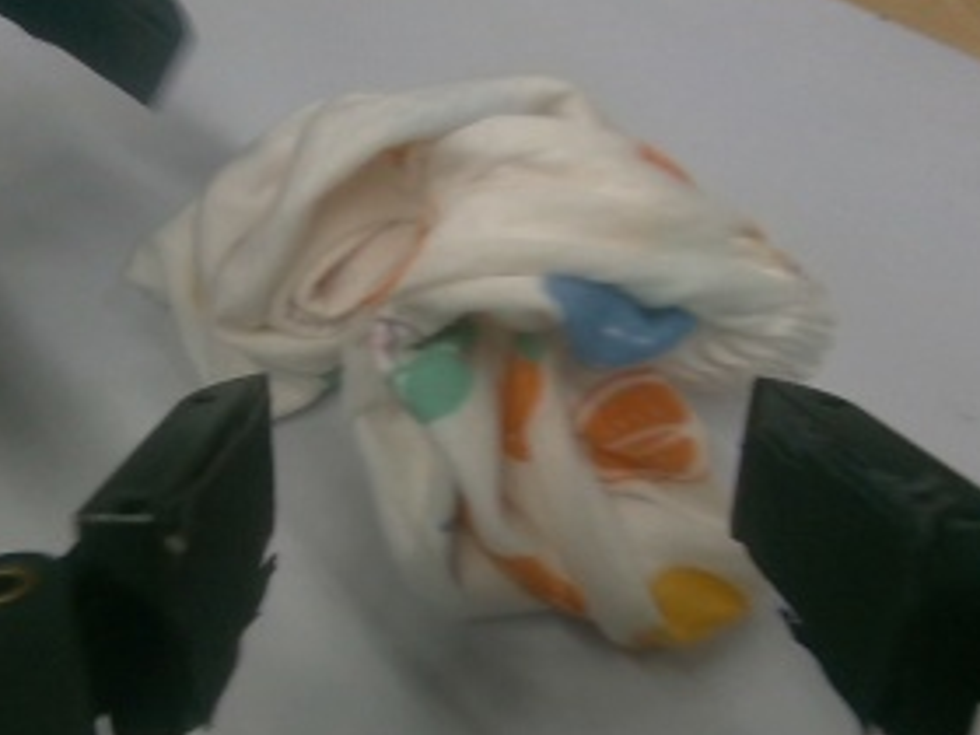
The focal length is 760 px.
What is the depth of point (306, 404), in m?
0.168
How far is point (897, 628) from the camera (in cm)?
6.9
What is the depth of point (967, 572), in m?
0.066
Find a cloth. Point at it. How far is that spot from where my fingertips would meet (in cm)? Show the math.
Where the fingertips would meet: pixel (489, 432), depth ≈ 11.2 cm
Cloth: pixel (512, 320), depth ≈ 11.8 cm
Forward = object depth - fingertip depth = 11.8 - 11.2 = 0.6 cm
Right of the fingertips ≈ 0.4 cm
Down from the fingertips ≈ -1.7 cm
Total distance = √(forward² + right² + down²) = √(0.6² + 0.4² + (-1.7)²) = 1.8 cm
